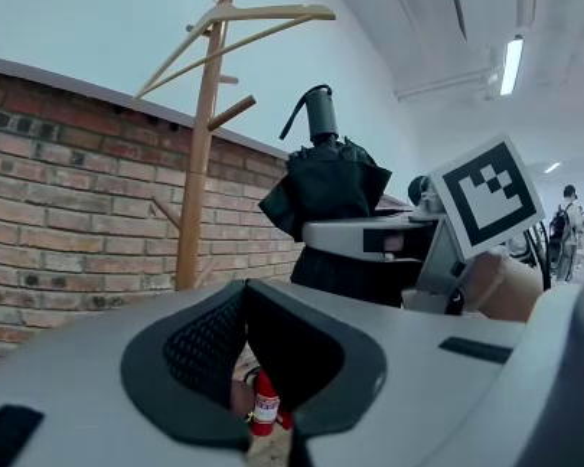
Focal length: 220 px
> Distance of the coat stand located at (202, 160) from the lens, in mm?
306 millimetres
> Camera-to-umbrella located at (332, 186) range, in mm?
211 millimetres
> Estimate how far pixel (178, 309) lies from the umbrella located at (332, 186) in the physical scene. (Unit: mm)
174 millimetres
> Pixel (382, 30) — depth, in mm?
1840 millimetres
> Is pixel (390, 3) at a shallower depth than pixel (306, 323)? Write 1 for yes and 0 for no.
0
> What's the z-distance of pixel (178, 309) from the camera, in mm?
79 millimetres
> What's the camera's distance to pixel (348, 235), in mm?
191 millimetres
